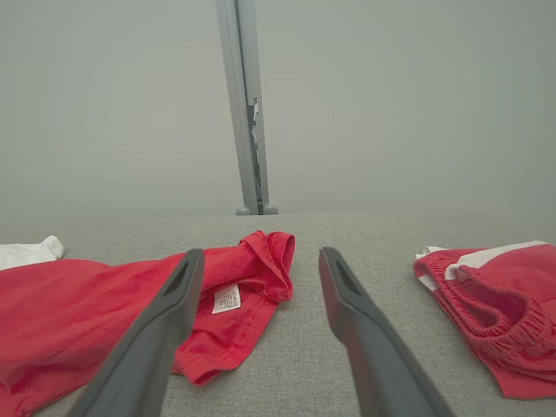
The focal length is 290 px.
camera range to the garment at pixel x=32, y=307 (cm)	22.0
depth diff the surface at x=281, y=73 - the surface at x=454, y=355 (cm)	41.4
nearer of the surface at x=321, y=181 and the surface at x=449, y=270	surface at x=449, y=270
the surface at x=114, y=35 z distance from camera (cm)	59.1
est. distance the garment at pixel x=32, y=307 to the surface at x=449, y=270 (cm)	36.3
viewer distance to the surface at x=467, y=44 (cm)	59.1
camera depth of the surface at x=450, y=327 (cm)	23.8
